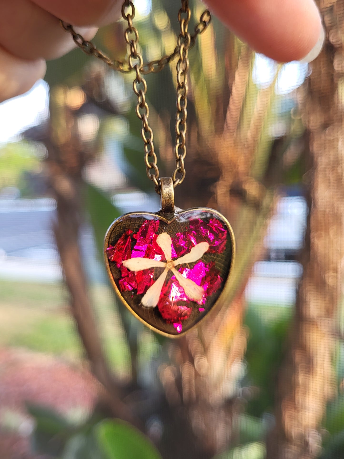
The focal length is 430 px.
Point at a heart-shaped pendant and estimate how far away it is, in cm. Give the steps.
Position in the image: (170, 264)
Endpoints: (129, 310), (217, 212)
Size in the image = √((217 − 129)² + (310 − 212)²) = 132 px
Actual size ≈ 2.7 cm
Distance = focal length × actual size / size in the image = 430 × 2.7 / 132 = 8.8 cm
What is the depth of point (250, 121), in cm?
12.2
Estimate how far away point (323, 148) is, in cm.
11.4
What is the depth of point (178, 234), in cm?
8.7
